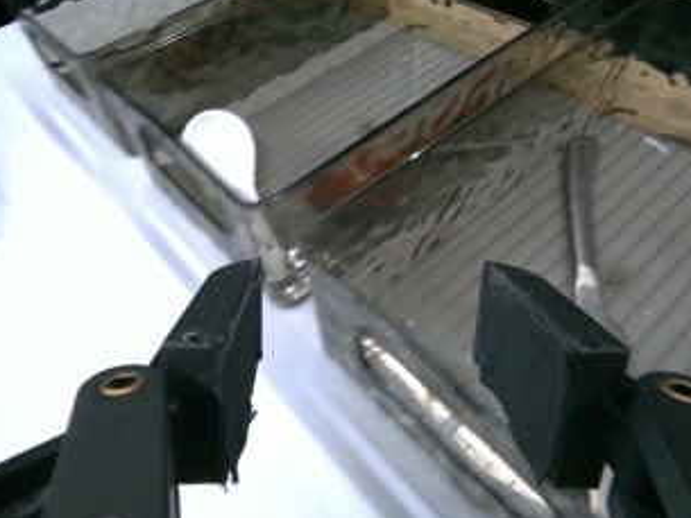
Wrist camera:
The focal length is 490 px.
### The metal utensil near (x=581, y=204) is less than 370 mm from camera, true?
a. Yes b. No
a.

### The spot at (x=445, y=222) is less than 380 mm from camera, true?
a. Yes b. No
a.

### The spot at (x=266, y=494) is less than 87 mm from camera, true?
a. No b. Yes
a.

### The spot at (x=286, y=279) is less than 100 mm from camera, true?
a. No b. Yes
a.

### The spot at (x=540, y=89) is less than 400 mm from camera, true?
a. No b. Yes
b.

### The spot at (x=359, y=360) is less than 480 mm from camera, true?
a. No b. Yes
b.

